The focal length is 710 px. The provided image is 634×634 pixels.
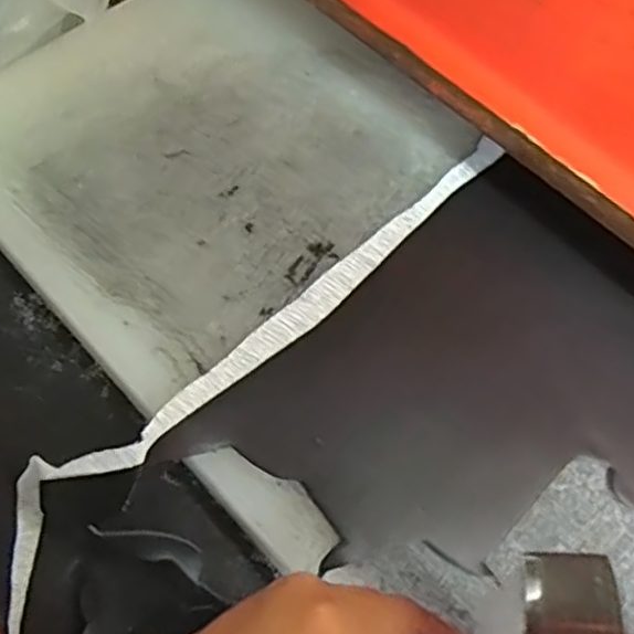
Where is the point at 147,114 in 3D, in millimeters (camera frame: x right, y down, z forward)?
(-134, -160, 533)

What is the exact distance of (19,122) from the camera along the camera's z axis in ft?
1.662

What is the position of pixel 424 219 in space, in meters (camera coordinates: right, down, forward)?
(0.078, -0.075, 0.536)

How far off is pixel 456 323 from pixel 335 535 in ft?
0.570

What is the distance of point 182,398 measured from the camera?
43.8 centimetres

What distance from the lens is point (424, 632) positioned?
0.335 m

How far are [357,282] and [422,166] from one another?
0.116 m

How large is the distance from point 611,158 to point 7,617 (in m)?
0.465

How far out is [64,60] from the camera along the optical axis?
539 mm

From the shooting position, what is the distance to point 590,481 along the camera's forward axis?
47.7 cm

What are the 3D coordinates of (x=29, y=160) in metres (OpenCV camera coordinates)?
(-0.213, -0.116, 0.497)

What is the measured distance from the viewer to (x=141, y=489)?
1.479ft

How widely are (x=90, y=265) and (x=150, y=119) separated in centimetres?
13.5

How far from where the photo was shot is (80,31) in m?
0.548

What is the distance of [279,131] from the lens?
0.543 metres

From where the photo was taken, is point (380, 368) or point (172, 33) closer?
point (380, 368)

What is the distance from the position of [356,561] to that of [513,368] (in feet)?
0.586

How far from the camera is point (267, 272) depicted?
1.631ft

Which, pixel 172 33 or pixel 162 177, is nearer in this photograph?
pixel 162 177

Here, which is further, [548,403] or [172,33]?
[172,33]

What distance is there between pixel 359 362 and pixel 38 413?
21.8 cm
